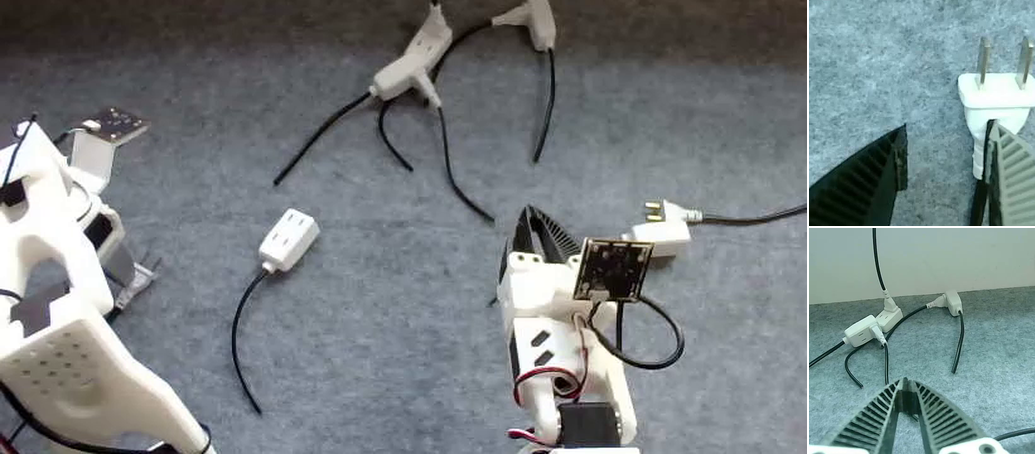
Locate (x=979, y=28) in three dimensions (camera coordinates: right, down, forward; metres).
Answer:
(0.017, -0.024, 0.113)

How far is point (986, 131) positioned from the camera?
0.124 m

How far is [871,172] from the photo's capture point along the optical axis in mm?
109

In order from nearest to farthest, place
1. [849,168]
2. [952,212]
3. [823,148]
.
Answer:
[849,168] < [823,148] < [952,212]

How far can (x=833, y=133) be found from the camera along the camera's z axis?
129mm

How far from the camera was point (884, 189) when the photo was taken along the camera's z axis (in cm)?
11.0

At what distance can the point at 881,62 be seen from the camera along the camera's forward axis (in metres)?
0.117

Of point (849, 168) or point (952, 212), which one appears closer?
point (849, 168)

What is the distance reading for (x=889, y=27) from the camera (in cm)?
11.1

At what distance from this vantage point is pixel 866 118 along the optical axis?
0.417 feet

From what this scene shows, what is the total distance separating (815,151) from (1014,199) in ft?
0.224

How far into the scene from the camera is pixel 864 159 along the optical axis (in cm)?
11.2

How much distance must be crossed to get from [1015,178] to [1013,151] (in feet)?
0.037

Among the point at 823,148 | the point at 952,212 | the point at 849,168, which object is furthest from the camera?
the point at 952,212

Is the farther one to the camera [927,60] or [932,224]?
[932,224]

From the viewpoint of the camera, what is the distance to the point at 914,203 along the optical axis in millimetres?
150

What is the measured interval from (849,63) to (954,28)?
0.105 feet

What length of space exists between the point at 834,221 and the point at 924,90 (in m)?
0.049

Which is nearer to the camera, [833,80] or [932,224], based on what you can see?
[833,80]

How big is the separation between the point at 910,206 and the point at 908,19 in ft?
0.238

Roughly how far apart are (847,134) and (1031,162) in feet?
0.191

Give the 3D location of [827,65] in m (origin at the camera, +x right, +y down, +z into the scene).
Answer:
(-0.028, -0.014, 0.116)

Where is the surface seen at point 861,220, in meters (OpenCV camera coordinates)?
(-0.014, 0.024, 0.093)
